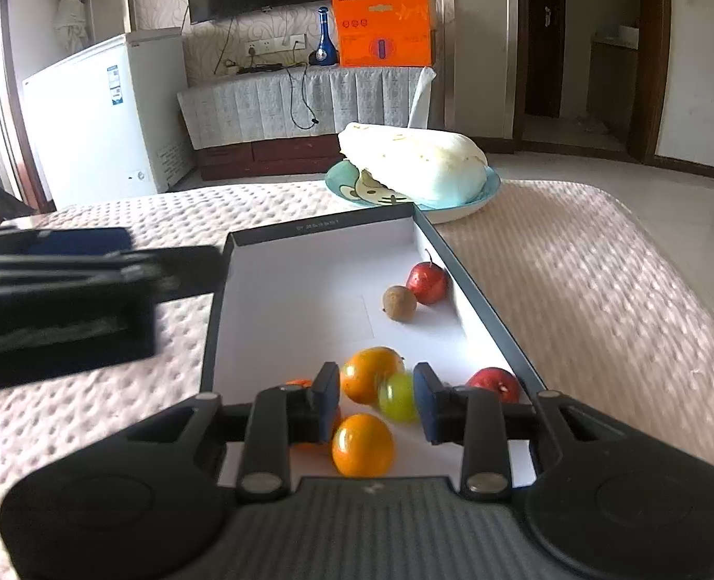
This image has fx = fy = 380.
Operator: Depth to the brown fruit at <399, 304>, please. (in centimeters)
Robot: 27.6
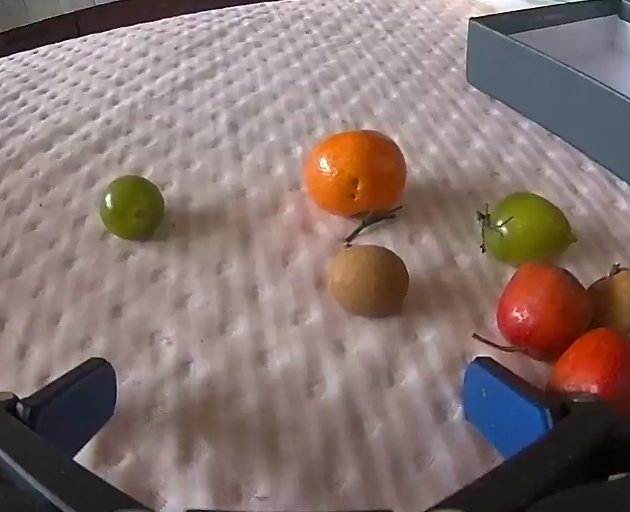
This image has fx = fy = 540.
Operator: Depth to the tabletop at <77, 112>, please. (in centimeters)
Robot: 31.1
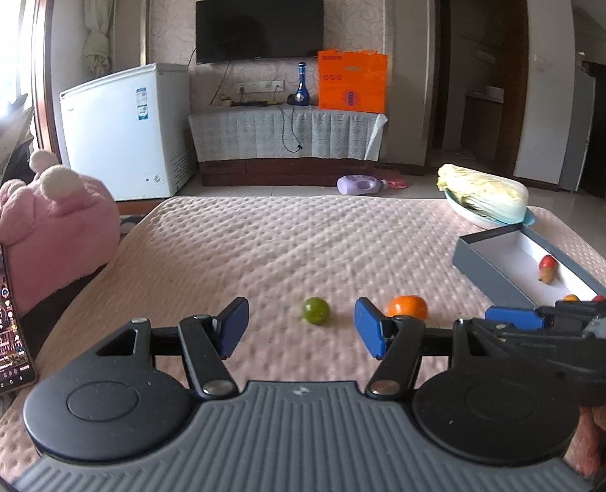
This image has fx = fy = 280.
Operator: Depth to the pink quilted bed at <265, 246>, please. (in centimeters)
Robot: 39.2
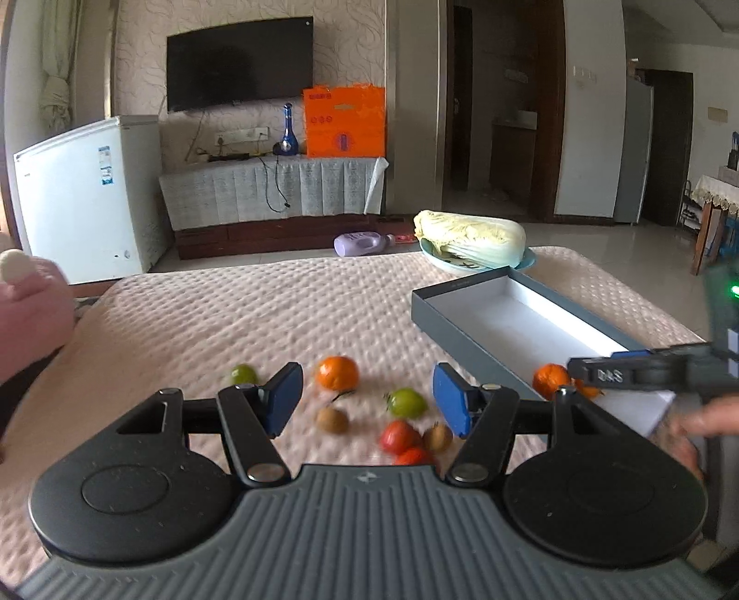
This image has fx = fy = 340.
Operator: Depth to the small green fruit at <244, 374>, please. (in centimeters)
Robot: 31.0
